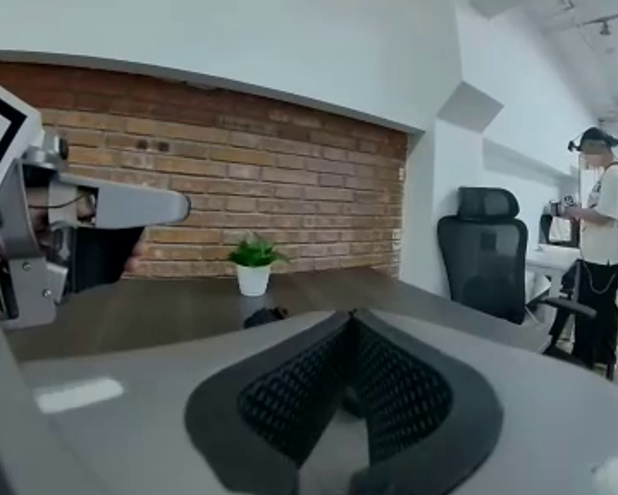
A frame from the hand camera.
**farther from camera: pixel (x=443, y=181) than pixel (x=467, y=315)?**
Yes

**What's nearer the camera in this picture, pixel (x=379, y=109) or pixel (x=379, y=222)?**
Pixel (x=379, y=109)

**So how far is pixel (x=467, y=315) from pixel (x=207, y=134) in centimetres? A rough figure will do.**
100 centimetres

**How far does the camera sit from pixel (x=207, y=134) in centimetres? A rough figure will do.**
82 centimetres

